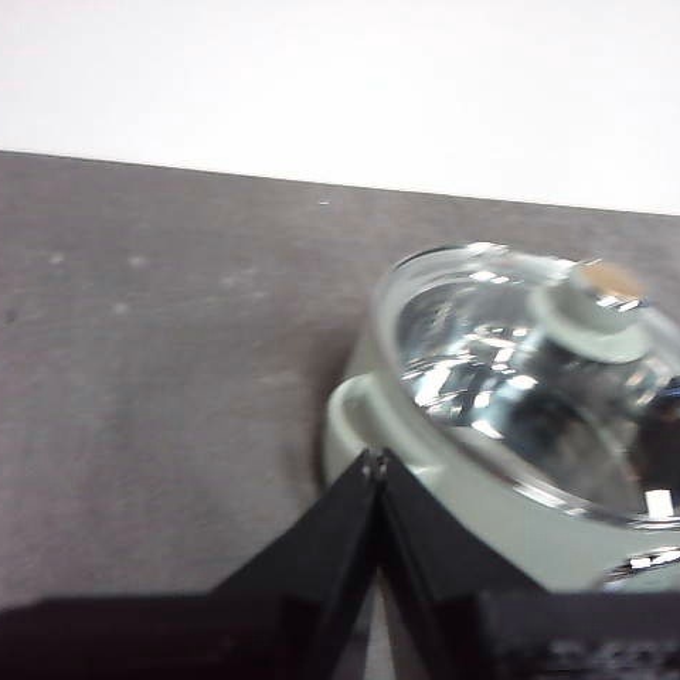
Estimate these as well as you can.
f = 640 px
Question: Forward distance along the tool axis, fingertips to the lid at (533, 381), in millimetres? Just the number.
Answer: 337

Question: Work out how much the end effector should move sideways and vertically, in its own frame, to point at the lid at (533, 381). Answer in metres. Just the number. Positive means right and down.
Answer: (0.121, 0.131)

